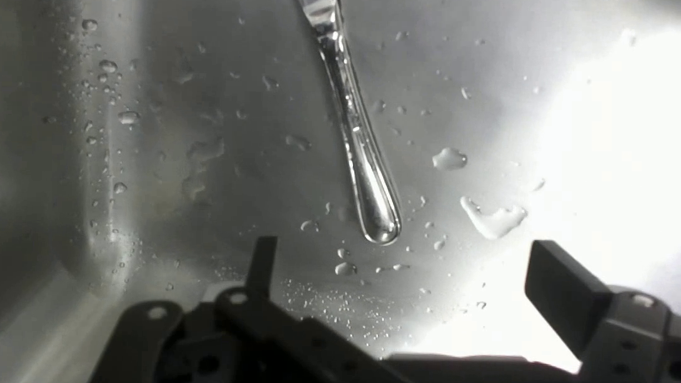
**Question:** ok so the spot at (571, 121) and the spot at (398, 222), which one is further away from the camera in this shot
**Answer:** The more distant is the spot at (398, 222).

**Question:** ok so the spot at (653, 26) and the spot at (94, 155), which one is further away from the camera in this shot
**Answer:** The more distant is the spot at (94, 155).

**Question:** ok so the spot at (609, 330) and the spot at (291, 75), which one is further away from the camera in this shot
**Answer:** The more distant is the spot at (291, 75).

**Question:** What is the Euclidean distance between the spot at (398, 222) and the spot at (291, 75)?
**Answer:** 0.088 m

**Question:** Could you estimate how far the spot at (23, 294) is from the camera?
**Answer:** That's 0.206 m.

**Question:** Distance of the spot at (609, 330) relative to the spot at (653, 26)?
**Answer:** I get 0.127 m.

